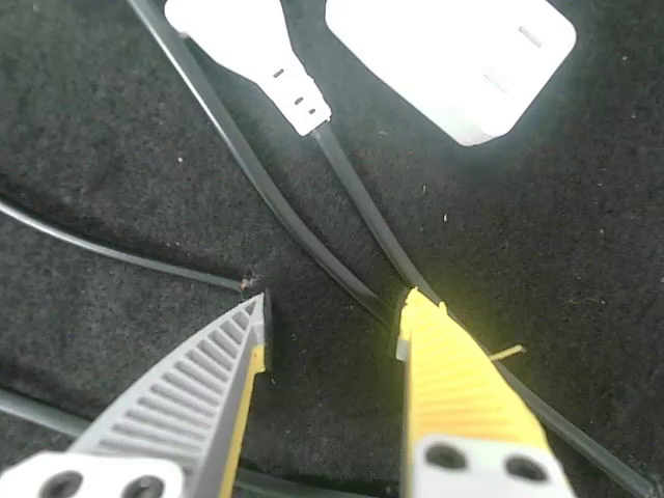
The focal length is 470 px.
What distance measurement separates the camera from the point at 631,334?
0.436ft

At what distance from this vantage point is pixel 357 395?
12.7 centimetres

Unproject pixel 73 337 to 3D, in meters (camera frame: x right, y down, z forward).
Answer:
(-0.061, 0.024, 0.117)

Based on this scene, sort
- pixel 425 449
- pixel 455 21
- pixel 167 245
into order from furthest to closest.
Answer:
pixel 167 245 → pixel 455 21 → pixel 425 449

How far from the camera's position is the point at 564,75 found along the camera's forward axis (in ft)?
0.392

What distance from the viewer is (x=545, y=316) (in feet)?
0.424

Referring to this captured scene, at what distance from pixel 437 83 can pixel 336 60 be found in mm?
27

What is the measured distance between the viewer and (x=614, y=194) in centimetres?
12.6

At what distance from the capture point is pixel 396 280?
0.122 m

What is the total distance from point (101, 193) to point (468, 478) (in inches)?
3.79

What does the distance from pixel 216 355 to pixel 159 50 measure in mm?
69

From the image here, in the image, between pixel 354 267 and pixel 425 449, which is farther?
pixel 354 267

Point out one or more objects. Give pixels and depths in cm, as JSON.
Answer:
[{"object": "white outlet socket", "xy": [451, 57], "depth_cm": 9.5}]

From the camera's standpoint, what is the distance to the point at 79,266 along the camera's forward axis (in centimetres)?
11.4

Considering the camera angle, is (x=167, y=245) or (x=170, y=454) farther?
(x=167, y=245)

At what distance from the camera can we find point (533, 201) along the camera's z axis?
12.4 cm

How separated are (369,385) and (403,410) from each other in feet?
0.039

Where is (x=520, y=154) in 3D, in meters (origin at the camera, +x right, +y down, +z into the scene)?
(0.051, -0.022, 0.121)
